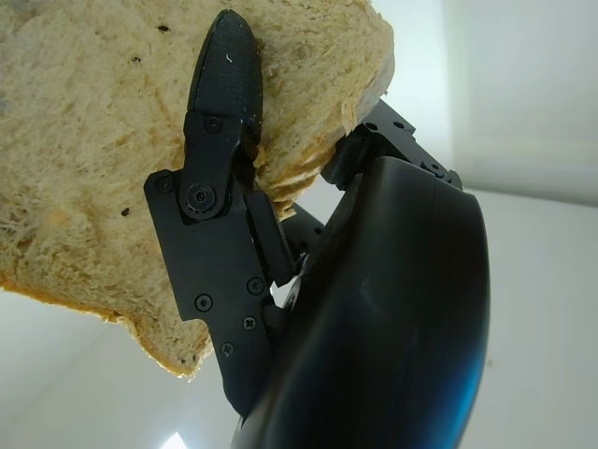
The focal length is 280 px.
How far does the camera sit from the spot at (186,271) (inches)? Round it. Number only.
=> 3
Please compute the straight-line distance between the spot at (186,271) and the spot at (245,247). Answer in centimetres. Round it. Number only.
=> 2
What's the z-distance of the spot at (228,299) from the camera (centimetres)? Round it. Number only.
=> 8
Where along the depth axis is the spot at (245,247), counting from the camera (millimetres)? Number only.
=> 78
